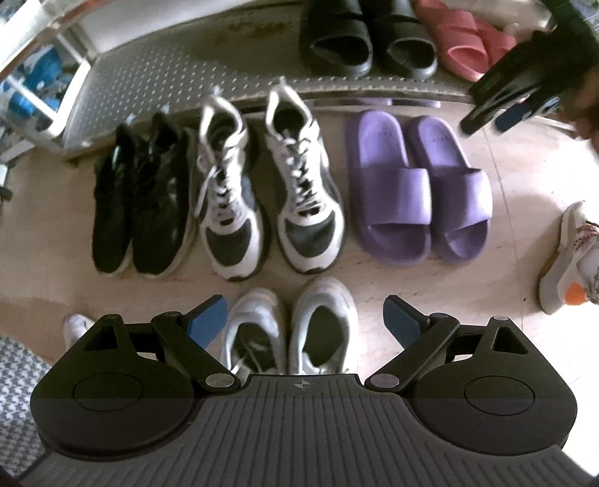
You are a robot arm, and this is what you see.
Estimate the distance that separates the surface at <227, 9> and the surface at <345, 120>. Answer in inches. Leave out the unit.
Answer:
15.5
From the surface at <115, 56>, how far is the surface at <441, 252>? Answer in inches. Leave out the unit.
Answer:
32.3
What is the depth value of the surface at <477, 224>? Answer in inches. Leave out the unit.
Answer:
14.5
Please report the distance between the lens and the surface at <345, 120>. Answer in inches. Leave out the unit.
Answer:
17.1
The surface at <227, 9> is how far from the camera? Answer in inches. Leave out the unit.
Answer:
17.5
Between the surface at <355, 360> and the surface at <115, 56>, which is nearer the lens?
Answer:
surface at <355, 360>
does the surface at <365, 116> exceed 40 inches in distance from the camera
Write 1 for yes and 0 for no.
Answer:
0
